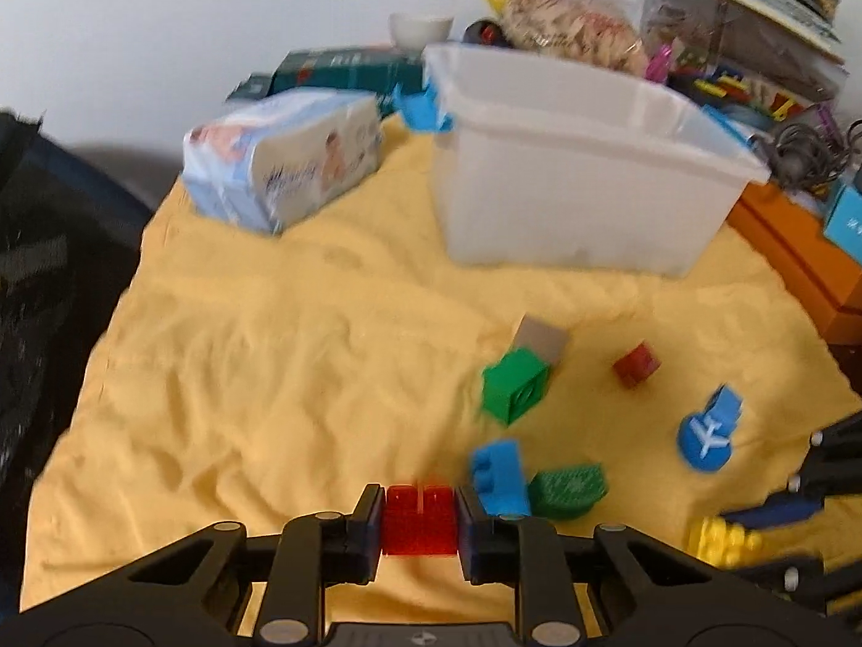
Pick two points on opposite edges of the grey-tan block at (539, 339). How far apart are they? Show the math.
Real size ≈ 3.0 cm
Edges: (516, 329), (564, 350)
Size in the image = sqrt((564 - 516)^2 + (350 - 329)^2) = 52 px
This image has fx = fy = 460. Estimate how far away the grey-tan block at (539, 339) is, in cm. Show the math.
Distance from the camera = focal length * real size / size in the image = 460 * 3.0 / 52 = 26.5 cm
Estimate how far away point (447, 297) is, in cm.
30.5
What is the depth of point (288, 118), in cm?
30.9
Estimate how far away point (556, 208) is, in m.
0.30
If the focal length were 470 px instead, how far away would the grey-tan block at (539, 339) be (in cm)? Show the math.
Distance from the camera = focal length * real size / size in the image = 470 * 3.0 / 52 = 27.1 cm
